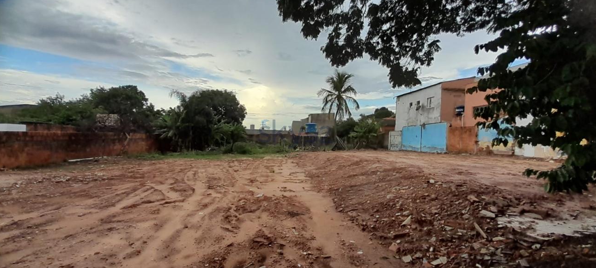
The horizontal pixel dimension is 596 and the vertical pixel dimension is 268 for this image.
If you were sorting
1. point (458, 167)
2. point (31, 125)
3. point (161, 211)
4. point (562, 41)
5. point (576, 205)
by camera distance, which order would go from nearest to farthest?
point (562, 41) < point (576, 205) < point (161, 211) < point (458, 167) < point (31, 125)

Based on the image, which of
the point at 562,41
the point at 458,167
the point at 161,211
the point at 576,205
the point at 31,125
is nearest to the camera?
the point at 562,41

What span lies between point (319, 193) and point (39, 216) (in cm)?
469

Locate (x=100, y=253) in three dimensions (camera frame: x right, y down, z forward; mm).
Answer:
(-2039, 1236, 3069)

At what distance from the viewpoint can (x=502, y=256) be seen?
2704 millimetres

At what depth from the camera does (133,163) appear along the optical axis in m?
12.0

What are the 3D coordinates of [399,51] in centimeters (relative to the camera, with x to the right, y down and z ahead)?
(143, -116, 424)

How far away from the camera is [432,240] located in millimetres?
3234

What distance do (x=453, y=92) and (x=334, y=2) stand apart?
2105 cm

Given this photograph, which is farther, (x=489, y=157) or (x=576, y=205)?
(x=489, y=157)

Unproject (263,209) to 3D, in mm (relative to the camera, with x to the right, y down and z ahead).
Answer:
(-573, 1236, 4900)

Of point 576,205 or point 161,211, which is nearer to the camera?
point 576,205

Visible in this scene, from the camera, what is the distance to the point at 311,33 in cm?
436

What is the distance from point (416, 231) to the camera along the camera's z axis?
3497mm

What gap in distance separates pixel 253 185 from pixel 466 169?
5.14 metres

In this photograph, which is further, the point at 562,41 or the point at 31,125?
the point at 31,125

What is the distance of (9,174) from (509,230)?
11154 mm

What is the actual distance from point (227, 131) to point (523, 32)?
1785 cm

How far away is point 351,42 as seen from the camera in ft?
14.6

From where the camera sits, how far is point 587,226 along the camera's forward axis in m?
2.99

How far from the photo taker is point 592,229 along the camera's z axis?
2905 mm

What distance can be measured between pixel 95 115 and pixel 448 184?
1633 centimetres

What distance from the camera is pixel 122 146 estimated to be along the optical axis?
15.2 meters
